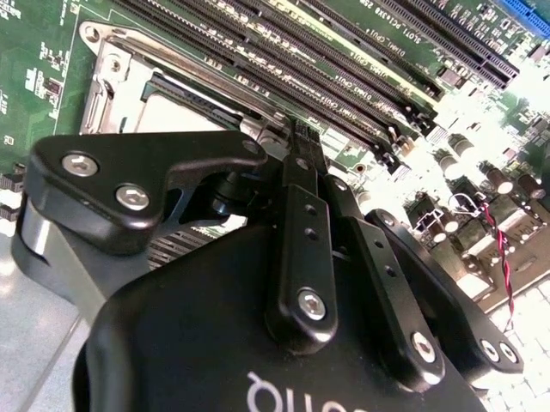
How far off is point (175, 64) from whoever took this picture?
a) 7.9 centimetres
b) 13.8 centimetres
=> b)
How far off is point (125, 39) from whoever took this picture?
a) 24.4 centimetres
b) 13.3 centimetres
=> b)
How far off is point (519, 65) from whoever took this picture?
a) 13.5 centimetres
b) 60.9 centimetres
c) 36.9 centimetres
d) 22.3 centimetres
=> a)
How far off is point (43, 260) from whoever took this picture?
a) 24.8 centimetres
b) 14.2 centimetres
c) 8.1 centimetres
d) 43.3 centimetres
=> c)
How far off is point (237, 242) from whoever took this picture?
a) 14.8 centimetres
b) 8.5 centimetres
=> b)
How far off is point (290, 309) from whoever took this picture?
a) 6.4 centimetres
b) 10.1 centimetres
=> a)
